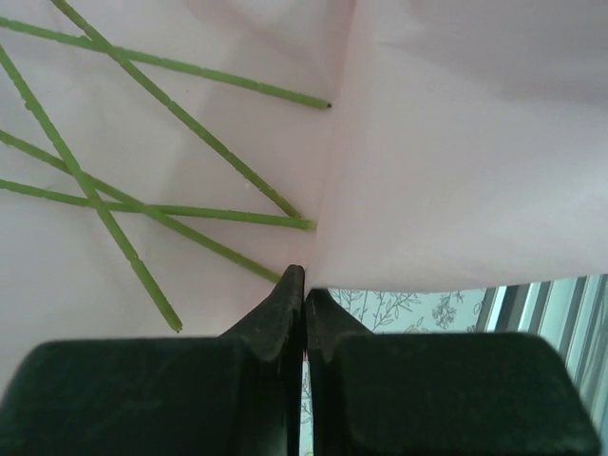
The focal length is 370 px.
If this image were projected onto a thin translucent screen, which side of the stray stem at 32,104 would the thin stem at 155,90 seem to be on, right or left, to someone standing beside the projector?
Answer:
right
Is the thin stem at 155,90 inside a full-height crop that spans from the image's left edge to the gripper?
Answer:
yes
Would a gripper entering from the right border of the photo reach the stray stem at 32,104 sooner than one entering from the left border?
Answer:
no
